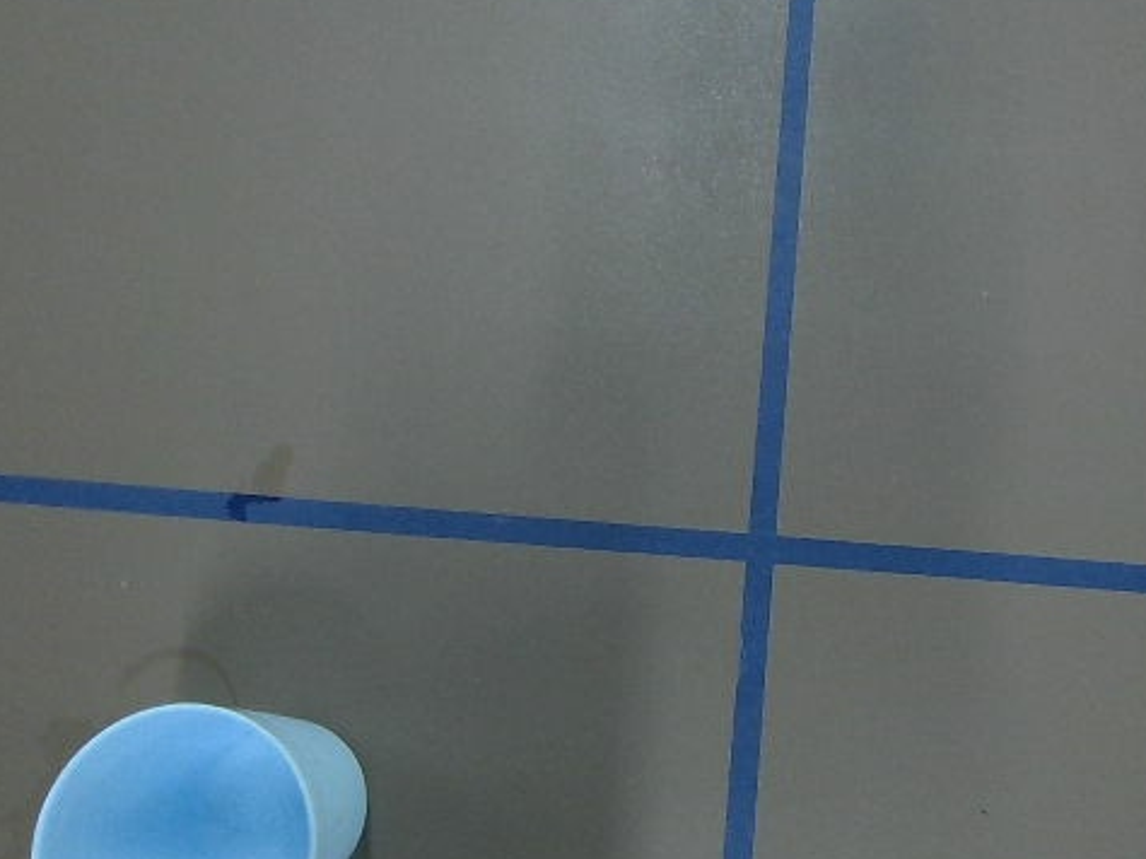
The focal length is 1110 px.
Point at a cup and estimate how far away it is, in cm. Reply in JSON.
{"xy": [196, 828], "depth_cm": 37.3}
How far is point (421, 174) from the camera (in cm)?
42.8
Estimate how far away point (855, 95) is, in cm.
43.8
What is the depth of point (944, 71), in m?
0.44
